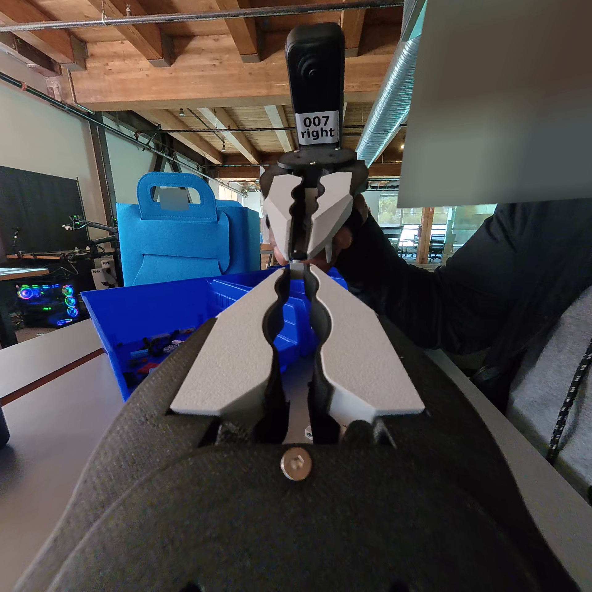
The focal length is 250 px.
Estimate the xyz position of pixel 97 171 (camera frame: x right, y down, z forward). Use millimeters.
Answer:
(-3397, -2122, 4246)

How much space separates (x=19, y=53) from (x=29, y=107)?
550 mm

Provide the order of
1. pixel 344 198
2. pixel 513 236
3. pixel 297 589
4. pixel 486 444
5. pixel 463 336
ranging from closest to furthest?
pixel 297 589 < pixel 486 444 < pixel 344 198 < pixel 513 236 < pixel 463 336

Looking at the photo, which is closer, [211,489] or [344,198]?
[211,489]

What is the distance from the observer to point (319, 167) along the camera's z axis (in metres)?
0.215

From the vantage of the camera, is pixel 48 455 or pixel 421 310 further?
pixel 421 310

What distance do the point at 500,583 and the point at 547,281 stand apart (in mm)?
355

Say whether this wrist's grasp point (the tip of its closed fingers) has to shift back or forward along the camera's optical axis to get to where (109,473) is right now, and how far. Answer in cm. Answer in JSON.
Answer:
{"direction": "back", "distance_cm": 10.0}

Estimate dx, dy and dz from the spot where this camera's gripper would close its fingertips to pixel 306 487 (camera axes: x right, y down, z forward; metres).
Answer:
(0.002, 0.052, -0.105)

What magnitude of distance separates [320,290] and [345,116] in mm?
6080

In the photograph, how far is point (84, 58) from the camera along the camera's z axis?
337.7 centimetres

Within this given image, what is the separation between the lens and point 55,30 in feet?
9.904

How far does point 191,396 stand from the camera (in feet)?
0.221

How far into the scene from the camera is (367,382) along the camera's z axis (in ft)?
0.231

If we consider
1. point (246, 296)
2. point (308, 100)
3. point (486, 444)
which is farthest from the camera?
point (308, 100)

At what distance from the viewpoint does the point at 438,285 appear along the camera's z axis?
1.236ft

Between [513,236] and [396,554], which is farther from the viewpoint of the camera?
[513,236]

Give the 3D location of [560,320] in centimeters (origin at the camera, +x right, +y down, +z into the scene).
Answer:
(28.6, 2.7, 26.9)

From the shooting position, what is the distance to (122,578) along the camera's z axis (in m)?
0.038

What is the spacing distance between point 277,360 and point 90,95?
533.2 centimetres

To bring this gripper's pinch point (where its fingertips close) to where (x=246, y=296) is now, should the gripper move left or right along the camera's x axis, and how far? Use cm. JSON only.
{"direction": "left", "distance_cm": 2.2}

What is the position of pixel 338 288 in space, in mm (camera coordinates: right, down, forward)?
(19, -3, 112)

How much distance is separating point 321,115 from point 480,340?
36.6 centimetres

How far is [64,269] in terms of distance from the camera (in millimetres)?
2715

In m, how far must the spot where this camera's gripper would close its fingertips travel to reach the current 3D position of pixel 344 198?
0.065

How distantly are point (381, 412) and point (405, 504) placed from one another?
0.020 m

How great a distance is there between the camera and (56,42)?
3.042 meters
